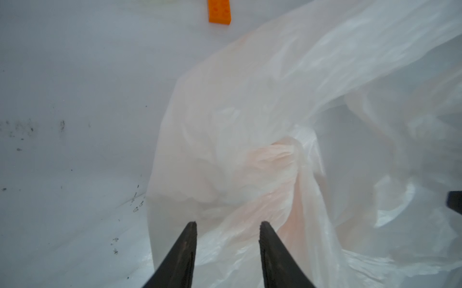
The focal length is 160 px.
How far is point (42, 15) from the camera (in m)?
0.180
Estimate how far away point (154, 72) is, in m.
0.206
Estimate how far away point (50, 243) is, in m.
0.159
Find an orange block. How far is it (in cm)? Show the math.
Position in the image: (223, 18)
Endpoints: (208, 12), (230, 12)
Size in the image = 230 - 208 = 22 px
Real size ≈ 3.1 cm
Distance from the camera = focal length * real size / size in the image = 160 * 3.1 / 22 = 22.5 cm
